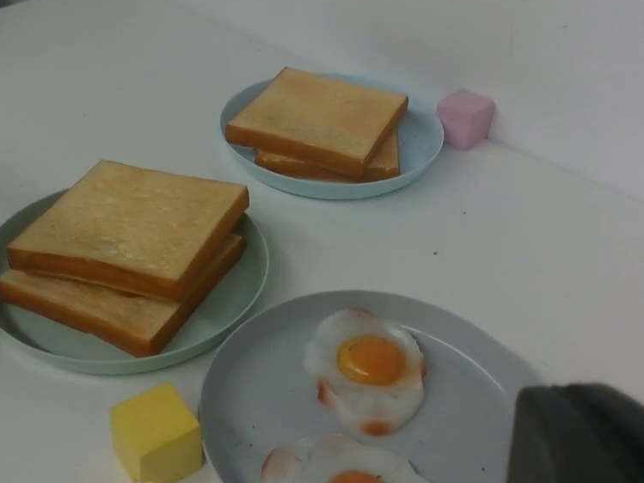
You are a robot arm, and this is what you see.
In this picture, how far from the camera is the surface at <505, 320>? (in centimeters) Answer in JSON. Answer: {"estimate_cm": 50.9}
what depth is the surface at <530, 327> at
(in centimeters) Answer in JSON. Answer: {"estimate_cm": 50.6}
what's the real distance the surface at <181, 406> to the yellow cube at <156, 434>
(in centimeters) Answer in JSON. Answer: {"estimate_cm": 2.0}
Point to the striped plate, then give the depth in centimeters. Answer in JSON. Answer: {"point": null, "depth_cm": null}
